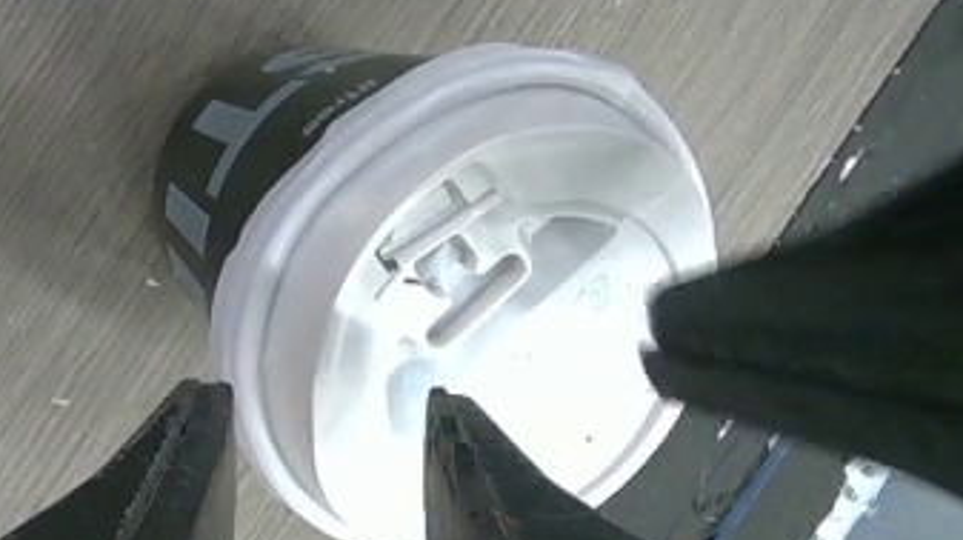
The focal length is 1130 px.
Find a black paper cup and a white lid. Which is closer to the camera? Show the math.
Black paper cup: at (255, 118), depth: about 21.2 cm
White lid: at (472, 238), depth: about 17.1 cm
Compare the depths: 17.1 < 21.2
Closer: white lid
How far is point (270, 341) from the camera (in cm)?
16.7
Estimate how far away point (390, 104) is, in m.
0.17
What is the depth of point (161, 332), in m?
0.27
